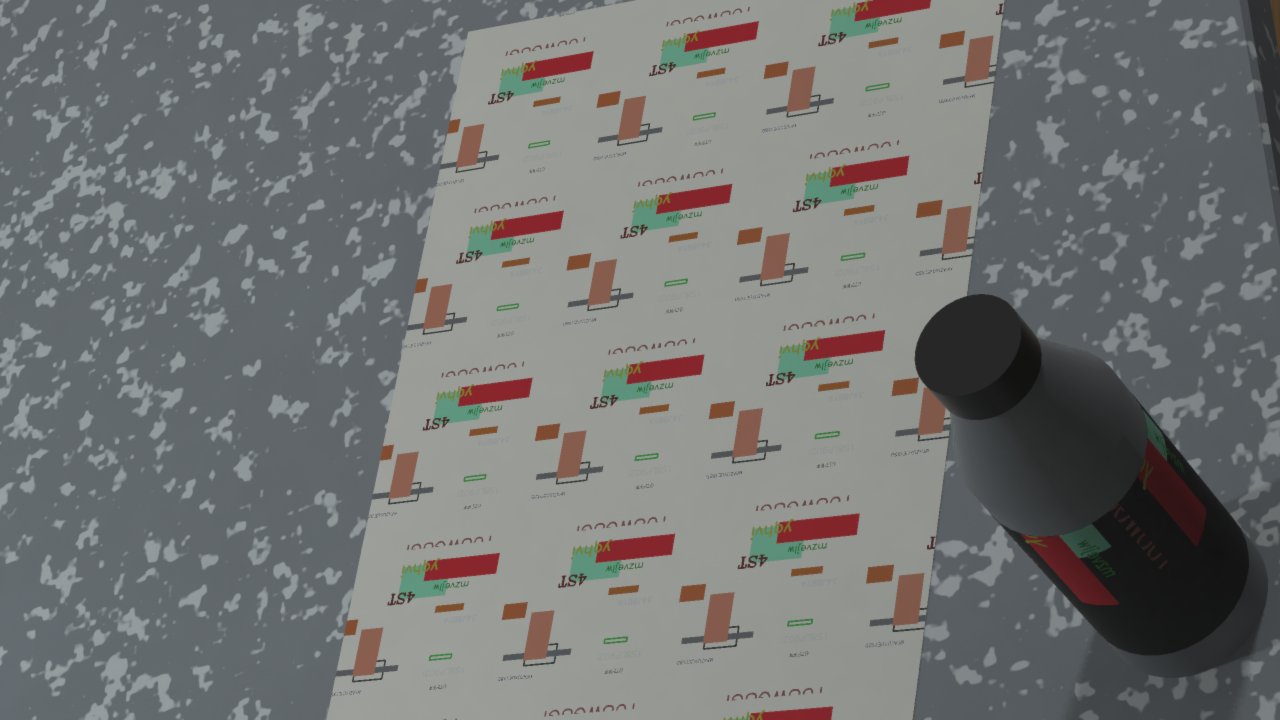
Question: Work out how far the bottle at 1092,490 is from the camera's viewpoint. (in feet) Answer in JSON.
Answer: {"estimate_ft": 3}

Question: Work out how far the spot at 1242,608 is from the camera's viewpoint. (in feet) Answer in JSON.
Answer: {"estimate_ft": 4}

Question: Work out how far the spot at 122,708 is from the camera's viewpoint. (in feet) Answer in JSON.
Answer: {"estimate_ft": 4}

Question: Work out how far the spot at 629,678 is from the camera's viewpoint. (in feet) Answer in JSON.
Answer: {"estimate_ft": 4}

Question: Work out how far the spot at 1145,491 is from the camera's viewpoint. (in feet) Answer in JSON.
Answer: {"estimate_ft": 3}

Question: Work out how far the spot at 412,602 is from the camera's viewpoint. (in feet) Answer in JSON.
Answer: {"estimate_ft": 4}

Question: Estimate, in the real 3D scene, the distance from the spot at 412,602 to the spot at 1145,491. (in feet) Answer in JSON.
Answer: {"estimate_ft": 1}

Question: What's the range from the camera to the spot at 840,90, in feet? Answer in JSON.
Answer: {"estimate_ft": 4}

